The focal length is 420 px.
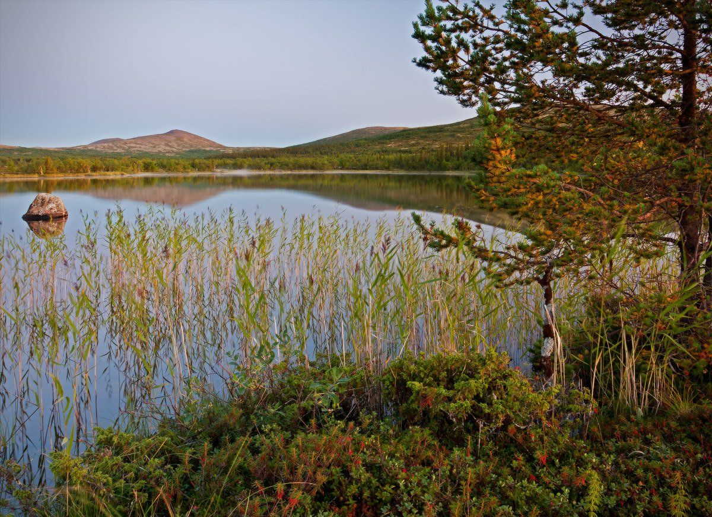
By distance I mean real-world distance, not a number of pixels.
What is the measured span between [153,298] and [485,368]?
4.90 meters

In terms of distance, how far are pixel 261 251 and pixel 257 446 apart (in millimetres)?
4135

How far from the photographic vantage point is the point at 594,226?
3.46 metres

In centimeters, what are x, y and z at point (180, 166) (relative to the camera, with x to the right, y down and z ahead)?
(-2299, -1210, 5541)

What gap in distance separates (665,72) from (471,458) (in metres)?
3.91

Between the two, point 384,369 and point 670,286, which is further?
point 670,286

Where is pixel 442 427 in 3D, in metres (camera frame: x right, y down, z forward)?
(0.53, 1.02, 2.56)

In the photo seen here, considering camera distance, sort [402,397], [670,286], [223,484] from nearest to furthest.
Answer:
[223,484] → [402,397] → [670,286]

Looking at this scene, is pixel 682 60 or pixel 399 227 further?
pixel 399 227

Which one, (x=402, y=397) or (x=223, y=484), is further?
(x=402, y=397)

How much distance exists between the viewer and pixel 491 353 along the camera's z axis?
2.69 metres

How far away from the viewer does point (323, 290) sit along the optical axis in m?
5.77

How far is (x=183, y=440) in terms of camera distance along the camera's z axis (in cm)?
257

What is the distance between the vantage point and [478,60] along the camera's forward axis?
4.17 m

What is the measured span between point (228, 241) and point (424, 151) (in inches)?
2206

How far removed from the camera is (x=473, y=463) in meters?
2.13

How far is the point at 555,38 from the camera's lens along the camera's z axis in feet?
12.5

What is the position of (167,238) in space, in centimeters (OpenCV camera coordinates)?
(-353, -38, 792)

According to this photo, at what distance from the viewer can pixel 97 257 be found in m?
8.59

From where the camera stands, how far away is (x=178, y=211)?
13.1 meters

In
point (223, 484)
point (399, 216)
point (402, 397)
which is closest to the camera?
point (223, 484)

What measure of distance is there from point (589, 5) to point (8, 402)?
663 centimetres

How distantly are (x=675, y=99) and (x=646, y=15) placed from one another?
0.92m
